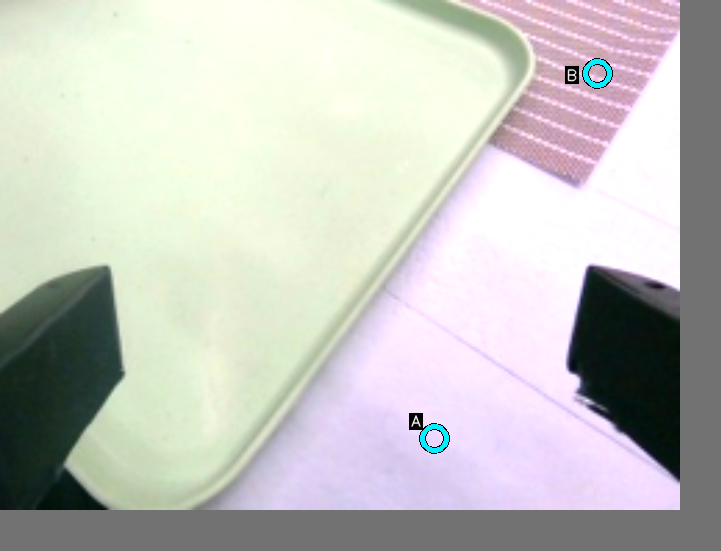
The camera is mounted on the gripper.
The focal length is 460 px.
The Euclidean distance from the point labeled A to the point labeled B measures 19.4 centimetres.
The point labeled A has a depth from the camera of 16.1 centimetres.
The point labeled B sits 23.7 centimetres from the camera.
